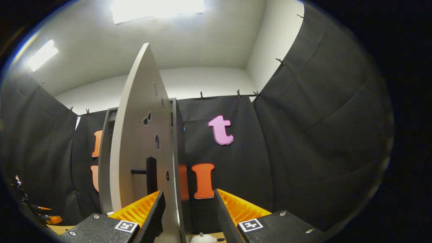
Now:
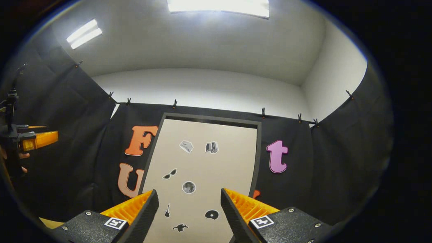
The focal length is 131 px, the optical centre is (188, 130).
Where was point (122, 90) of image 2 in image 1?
[81, 103]
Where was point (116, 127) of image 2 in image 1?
[81, 136]
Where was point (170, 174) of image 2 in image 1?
hidden
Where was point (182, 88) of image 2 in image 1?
hidden
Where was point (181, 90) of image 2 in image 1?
hidden
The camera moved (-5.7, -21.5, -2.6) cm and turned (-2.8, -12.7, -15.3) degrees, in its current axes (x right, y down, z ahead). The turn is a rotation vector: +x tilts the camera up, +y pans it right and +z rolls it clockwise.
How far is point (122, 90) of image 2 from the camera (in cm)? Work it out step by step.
In image 1: (81, 103)
Lens distortion: too large to triangulate
Depth by eye: about 190.2 cm
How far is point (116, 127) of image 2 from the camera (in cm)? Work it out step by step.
In image 1: (81, 136)
Lens distortion: too large to triangulate
Depth by eye: about 119.8 cm
